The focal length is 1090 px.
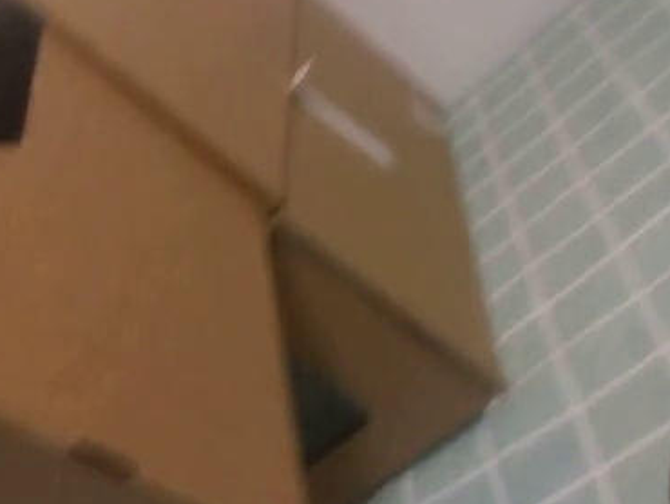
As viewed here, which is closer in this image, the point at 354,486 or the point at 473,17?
the point at 354,486

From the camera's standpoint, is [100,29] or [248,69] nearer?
[100,29]

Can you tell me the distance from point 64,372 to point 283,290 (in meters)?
0.172

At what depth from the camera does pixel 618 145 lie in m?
0.558

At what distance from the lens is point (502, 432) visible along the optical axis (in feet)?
1.564

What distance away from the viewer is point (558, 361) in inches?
18.87

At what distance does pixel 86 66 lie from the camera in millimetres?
406

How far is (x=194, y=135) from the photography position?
0.427 meters

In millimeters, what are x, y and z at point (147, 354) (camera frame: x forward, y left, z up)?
(322, 55, -30)

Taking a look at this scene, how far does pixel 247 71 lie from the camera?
51.3 centimetres

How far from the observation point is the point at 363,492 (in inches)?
20.52

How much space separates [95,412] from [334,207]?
210 millimetres

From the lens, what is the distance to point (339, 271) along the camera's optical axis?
44.8cm

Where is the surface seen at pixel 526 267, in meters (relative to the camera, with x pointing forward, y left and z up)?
(0.548, -0.096, -0.008)

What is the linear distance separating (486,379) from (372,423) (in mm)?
55

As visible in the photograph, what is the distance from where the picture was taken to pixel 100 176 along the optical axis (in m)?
0.364

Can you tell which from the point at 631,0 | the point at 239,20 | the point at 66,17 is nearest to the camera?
the point at 66,17

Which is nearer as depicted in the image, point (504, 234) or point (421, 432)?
point (421, 432)

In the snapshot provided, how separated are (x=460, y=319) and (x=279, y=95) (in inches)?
5.41

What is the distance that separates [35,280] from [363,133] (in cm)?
30.5

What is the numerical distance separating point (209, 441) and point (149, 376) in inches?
1.01

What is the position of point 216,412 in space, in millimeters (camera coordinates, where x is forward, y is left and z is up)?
(330, 36, -48)

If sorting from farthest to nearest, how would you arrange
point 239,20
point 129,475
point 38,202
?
point 239,20 → point 38,202 → point 129,475
